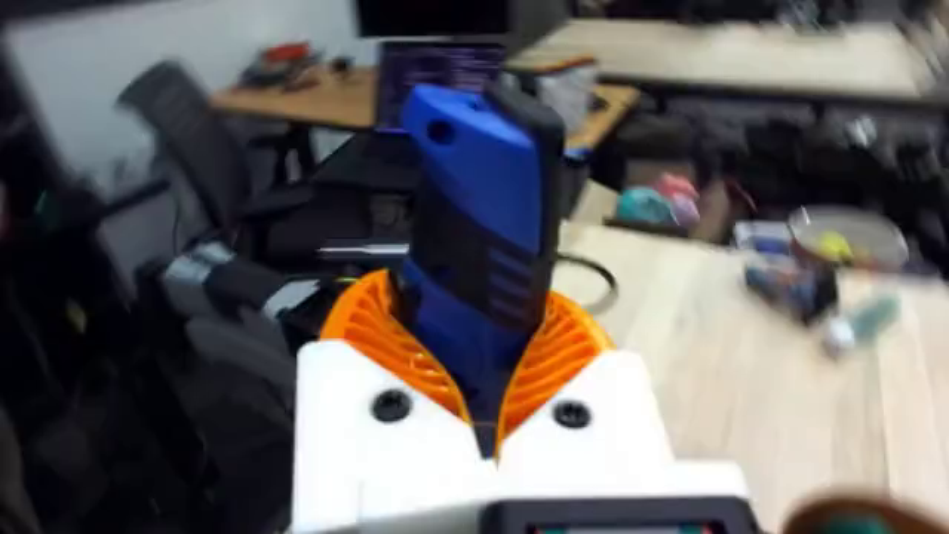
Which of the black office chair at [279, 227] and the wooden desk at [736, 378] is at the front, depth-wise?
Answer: the wooden desk
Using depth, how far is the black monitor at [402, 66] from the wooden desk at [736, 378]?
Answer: 97.1 cm
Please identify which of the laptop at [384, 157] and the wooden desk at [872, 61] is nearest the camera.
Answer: the laptop
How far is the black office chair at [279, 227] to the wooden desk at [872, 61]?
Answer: 218.4 cm
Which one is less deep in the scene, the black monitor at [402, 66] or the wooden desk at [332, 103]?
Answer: the black monitor
